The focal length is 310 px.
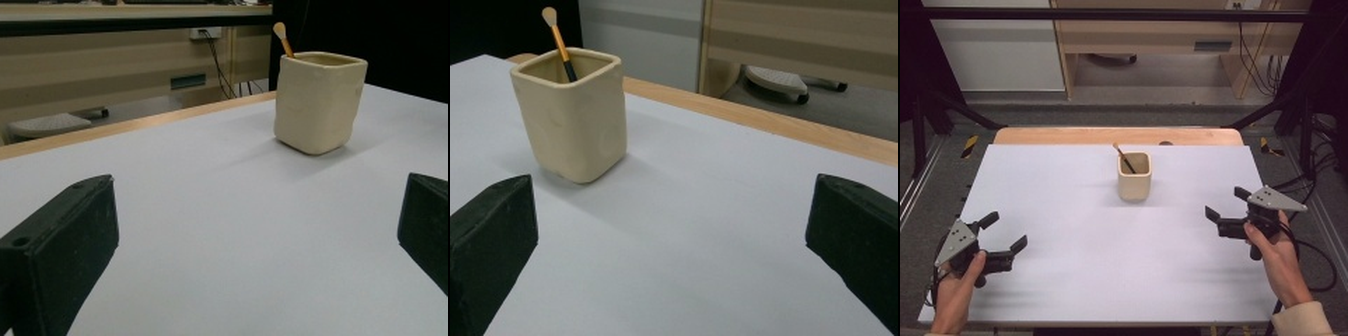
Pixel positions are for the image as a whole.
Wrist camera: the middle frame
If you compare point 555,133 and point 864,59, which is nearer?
point 555,133

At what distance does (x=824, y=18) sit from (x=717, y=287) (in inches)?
50.17

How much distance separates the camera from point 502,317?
19.0 centimetres

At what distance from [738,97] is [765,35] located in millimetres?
568

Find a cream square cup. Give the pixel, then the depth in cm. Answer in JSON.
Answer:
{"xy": [572, 124], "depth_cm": 24.4}

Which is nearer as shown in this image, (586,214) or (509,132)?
(586,214)

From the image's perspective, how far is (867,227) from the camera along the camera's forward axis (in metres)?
0.077

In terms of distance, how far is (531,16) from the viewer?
1368 millimetres

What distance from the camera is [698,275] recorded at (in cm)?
22.5

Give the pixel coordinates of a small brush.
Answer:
(558, 44)

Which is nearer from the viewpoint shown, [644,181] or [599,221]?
[599,221]

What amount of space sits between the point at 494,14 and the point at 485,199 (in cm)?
149.5

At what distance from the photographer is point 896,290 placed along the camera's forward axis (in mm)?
72

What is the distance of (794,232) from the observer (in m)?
0.262

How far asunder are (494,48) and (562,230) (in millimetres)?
1348

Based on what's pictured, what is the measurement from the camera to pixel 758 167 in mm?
332

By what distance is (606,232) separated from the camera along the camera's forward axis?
0.251m

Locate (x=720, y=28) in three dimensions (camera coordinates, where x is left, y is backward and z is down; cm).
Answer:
(-20.7, -138.3, -62.4)

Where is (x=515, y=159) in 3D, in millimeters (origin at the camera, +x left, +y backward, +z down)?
(179, -328, -10)
